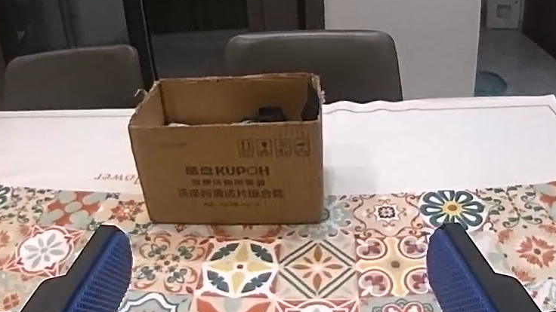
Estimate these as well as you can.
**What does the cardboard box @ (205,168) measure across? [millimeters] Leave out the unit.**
232

